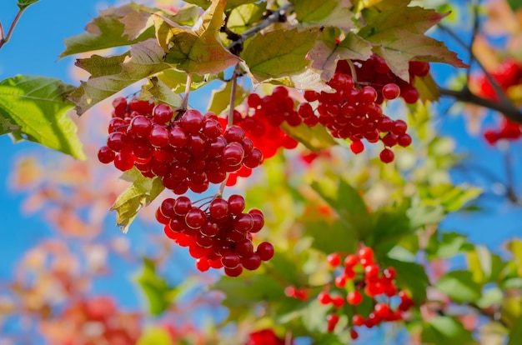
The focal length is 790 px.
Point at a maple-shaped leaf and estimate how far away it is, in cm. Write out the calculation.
Position in the image: (407, 38)
Opposite edges: (366, 25), (467, 65)
Span in the image = sqrt((467 - 366)^2 + (65 - 25)^2) = 109 px
Real span ≈ 4.6 cm
Distance = focal length * real span / span in the image = 790 * 4.6 / 109 = 33.3 cm
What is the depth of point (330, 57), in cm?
32.0
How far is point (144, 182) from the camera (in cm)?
31.4
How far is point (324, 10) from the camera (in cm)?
34.1
